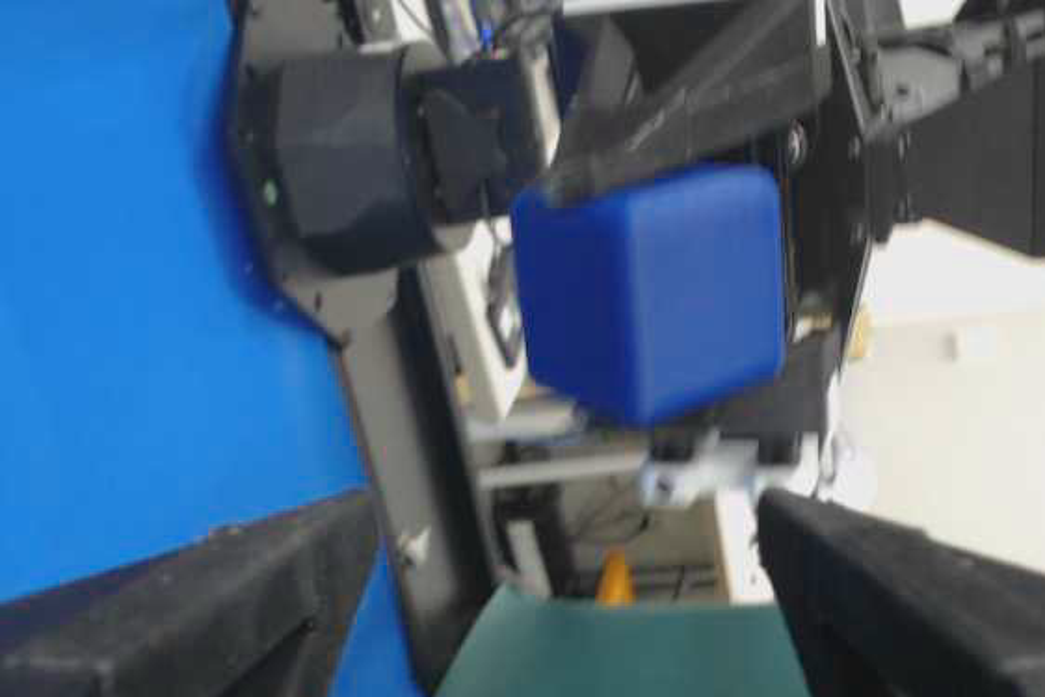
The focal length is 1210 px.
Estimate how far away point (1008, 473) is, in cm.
338.1
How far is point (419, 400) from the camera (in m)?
0.872
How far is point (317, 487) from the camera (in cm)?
71.2
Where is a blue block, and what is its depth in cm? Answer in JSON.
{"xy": [651, 287], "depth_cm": 21.7}
